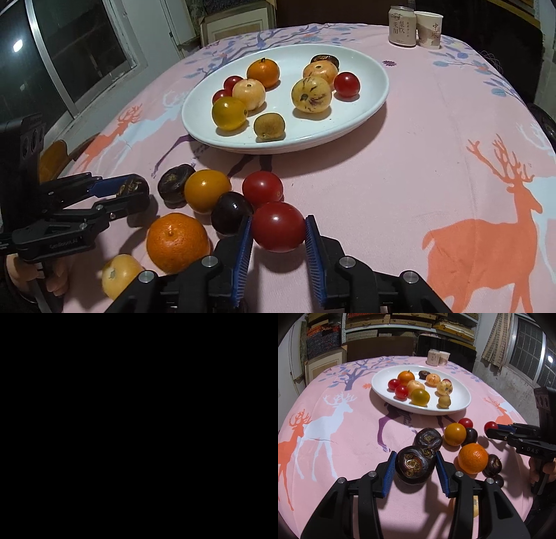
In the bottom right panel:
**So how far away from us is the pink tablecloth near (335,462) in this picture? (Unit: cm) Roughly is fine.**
Roughly 12cm.

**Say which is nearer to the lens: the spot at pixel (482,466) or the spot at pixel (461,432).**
The spot at pixel (482,466).

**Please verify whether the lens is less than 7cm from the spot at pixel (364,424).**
No.

